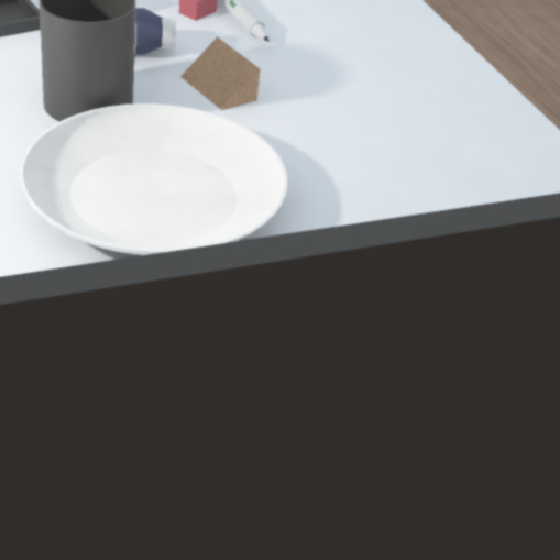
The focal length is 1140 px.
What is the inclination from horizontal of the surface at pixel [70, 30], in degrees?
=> 90 degrees
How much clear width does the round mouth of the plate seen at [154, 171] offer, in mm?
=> 209 mm
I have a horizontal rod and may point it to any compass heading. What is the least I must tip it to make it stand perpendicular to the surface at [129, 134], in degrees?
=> 66 degrees
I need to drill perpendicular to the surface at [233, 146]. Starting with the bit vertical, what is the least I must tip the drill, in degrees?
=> 28 degrees
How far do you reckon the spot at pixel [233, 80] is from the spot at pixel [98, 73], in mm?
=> 141 mm
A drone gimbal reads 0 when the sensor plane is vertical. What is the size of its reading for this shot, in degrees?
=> 38 degrees
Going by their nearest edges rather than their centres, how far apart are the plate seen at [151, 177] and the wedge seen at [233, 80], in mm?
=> 54 mm
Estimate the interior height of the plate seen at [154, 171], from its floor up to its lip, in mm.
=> 22 mm
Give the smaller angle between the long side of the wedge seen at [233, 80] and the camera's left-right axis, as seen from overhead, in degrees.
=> 54 degrees
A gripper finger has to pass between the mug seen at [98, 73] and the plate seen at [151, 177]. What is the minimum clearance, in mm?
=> 8 mm
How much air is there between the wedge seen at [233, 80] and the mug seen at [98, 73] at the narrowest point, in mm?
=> 62 mm
